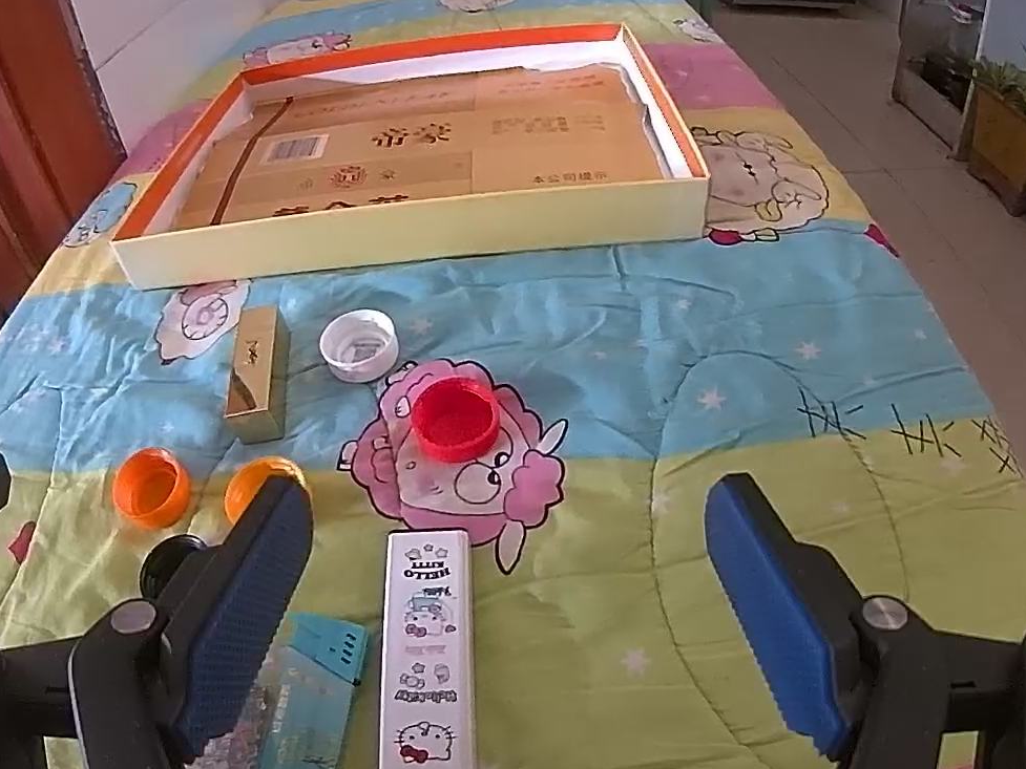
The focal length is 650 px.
Would tapping the white cap near (359, 346) from the left move it closer to the middle of the image? -> yes
If the picture stays fixed, which way must the frame move to put the gold box near (259, 375) in the centre, left or right? -> left
Is more or less of the gold box near (259, 375) found on the photo's left half than on its right half? -> more
Would nudging the camera leftward bring the teal packet near (301, 745) closer to the middle of the view? -> yes
